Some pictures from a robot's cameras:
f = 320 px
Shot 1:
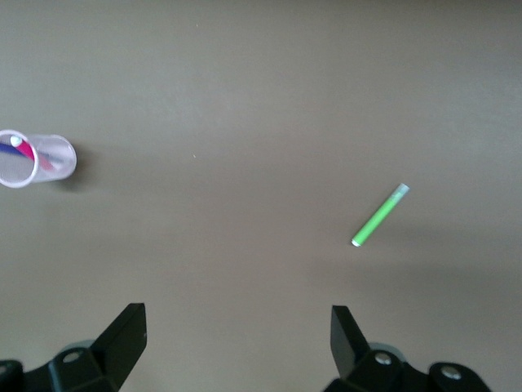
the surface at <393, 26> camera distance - 49.7 cm
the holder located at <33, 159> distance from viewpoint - 52.2 cm
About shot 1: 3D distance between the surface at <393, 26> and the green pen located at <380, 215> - 30.7 cm
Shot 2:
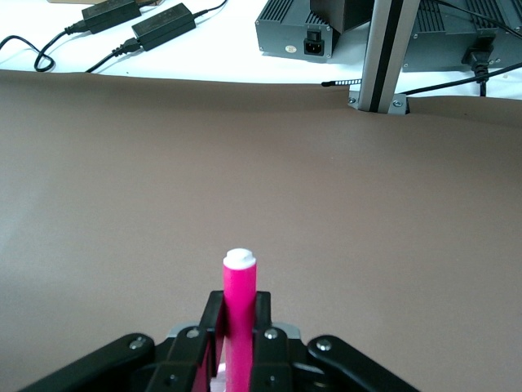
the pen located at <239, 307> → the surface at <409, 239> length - 25.1 cm
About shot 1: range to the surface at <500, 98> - 49.4 cm
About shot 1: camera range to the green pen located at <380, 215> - 53.4 cm
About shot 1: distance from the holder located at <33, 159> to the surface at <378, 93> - 58.3 cm
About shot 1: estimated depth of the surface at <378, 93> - 51.5 cm
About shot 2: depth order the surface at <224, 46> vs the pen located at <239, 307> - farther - the surface at <224, 46>
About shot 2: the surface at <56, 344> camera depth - 32.7 cm
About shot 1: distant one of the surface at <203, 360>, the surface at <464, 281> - the surface at <203, 360>
